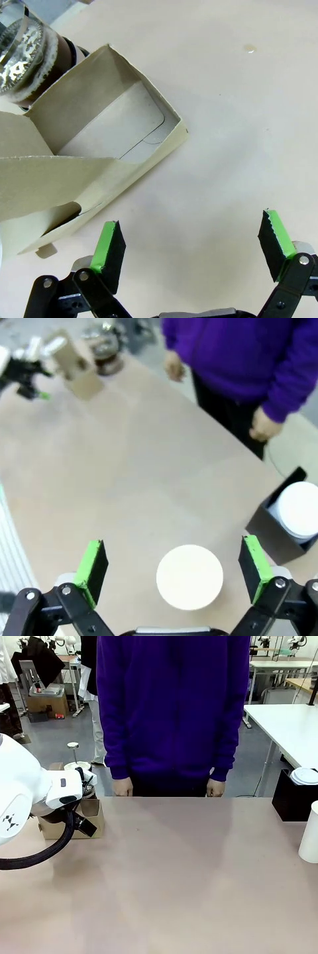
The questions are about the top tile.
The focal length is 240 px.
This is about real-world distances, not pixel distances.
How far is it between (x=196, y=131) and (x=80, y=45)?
0.19 metres

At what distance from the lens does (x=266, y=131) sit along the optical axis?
8.91 inches

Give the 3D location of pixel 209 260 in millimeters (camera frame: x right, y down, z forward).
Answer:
(51, 105, 230)

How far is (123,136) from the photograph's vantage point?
0.852ft

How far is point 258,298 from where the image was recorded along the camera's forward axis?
21.3cm

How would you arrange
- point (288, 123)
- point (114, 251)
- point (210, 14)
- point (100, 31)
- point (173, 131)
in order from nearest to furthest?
point (114, 251)
point (173, 131)
point (288, 123)
point (210, 14)
point (100, 31)

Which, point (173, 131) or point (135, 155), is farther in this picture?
point (135, 155)

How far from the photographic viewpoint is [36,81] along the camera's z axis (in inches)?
6.93

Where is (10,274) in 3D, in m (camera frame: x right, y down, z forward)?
(-0.232, 0.174, 0.289)

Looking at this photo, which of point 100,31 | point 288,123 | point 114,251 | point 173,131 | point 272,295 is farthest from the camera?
point 100,31

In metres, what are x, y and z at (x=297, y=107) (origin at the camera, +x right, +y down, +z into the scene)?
(0.145, -0.056, 0.220)

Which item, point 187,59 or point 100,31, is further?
point 100,31

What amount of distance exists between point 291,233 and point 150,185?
15.7 centimetres

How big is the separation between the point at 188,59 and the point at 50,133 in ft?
0.55

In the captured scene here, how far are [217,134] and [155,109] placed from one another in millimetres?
70

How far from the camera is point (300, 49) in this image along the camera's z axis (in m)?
0.22

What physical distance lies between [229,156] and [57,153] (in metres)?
0.20

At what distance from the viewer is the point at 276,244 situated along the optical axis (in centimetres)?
10.1

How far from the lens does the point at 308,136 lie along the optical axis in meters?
0.21

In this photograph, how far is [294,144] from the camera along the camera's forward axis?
0.717 ft

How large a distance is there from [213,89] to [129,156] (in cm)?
11.3

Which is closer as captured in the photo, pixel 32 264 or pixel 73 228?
pixel 73 228

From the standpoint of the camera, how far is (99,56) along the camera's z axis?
0.582 feet
